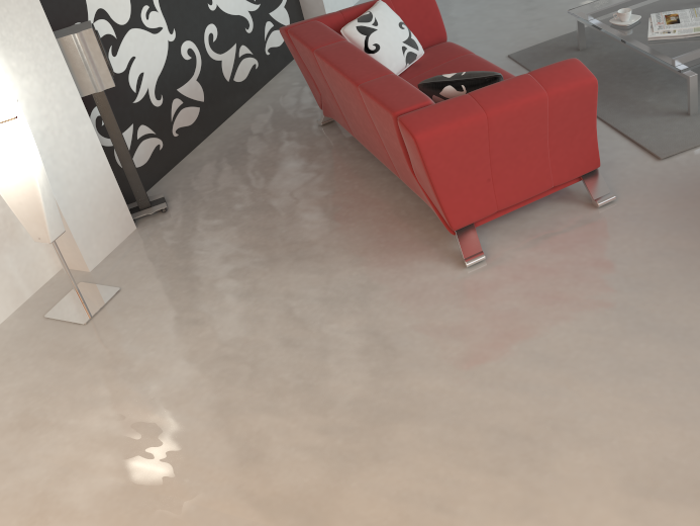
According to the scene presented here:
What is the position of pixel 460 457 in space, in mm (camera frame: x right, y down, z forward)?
(387, 681, 3169)

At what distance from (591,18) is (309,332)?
107 inches

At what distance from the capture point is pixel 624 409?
317 cm

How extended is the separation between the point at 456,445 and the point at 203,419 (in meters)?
1.05

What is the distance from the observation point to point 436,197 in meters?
3.94

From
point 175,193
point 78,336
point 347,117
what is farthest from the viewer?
point 175,193

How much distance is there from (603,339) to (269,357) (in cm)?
139

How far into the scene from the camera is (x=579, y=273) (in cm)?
383

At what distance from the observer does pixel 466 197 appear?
3983 millimetres

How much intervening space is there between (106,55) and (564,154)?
7.71 ft

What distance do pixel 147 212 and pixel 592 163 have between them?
8.01 feet

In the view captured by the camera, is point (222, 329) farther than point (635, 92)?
No

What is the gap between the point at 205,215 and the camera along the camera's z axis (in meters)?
4.95

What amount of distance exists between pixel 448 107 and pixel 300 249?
1.13 m

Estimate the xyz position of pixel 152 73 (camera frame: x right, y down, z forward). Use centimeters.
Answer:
(-117, -112, 527)

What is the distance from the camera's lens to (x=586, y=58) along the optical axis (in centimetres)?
546

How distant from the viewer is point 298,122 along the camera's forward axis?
5649 millimetres

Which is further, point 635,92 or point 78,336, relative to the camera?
point 635,92

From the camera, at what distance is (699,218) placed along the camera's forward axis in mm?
3941

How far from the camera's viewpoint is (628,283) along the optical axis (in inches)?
146

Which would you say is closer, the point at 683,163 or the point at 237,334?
the point at 237,334

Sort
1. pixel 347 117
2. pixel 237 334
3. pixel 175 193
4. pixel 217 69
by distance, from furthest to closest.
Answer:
pixel 217 69, pixel 175 193, pixel 347 117, pixel 237 334

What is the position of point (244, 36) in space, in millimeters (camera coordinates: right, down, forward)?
(-708, -1523, 5999)
